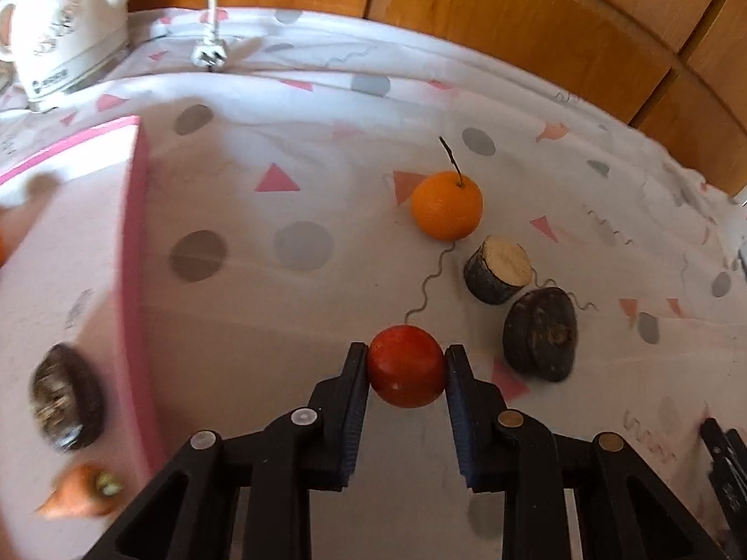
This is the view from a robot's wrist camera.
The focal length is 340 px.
Q: Not the length, the width: how wide is the red fruit located at (406,361)? Roughly is fine. Don't use digits.
A: twenty-four millimetres
Q: So how far away from us is the red fruit located at (406,361) in this picture? Roughly is fine. Don't use digits.
A: one hundred millimetres
